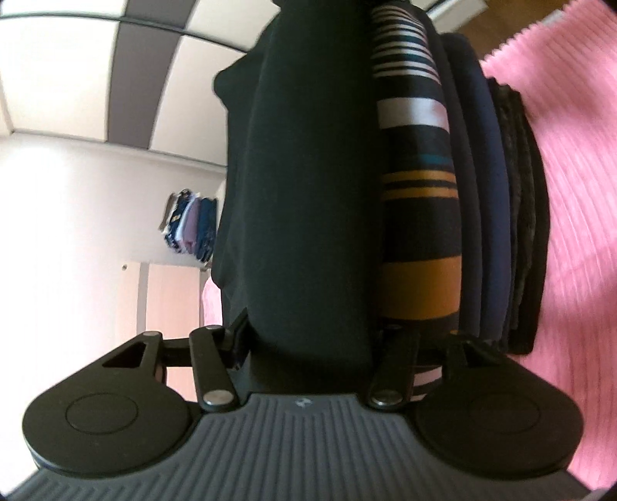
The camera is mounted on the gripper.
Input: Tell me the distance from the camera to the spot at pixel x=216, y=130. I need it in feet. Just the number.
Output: 4.7
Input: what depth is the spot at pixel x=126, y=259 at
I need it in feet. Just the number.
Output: 4.4
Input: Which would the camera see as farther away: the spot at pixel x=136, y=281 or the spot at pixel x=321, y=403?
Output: spot at pixel x=136, y=281
